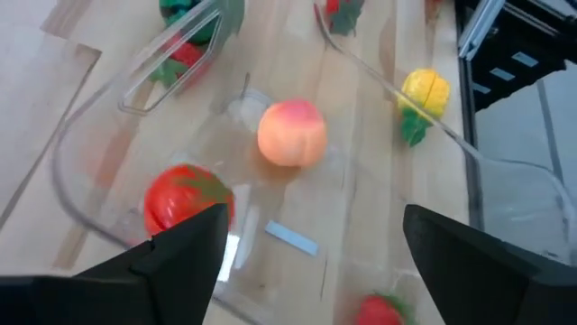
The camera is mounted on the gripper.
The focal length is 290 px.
how far away is the red tomato near (185,196) from the round peach-coloured fruit near (292,133)
Measure in millimetres.
=> 83 millimeters
Quick check: width of the round peach-coloured fruit near (292,133)? Measure in millimetres.
=> 52 millimeters
Compare the depth of the round peach-coloured fruit near (292,133) and the red tomato near (185,196). Which is farther?
=> The round peach-coloured fruit
